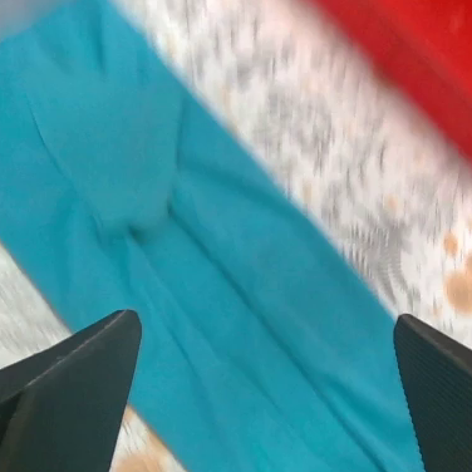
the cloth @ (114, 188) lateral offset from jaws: Left 5 inches.
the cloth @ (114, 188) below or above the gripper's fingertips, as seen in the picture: Above.
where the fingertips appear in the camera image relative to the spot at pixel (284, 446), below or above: Above.
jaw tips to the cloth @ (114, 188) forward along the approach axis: 9 inches.
